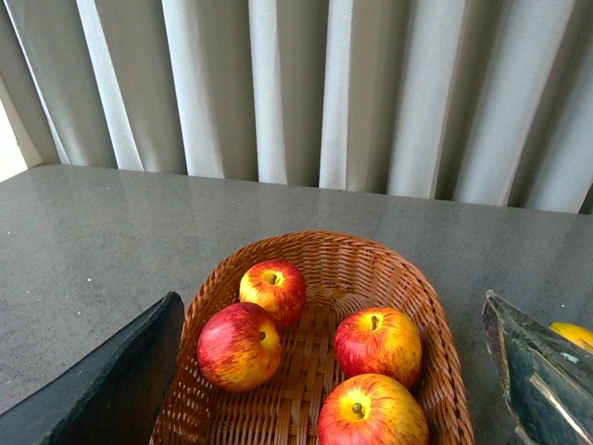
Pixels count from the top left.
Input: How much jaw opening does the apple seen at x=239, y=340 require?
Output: about 7.0 cm
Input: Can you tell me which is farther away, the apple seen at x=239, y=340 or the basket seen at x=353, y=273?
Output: the basket
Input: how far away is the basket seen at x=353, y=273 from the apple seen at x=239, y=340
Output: about 19.1 cm
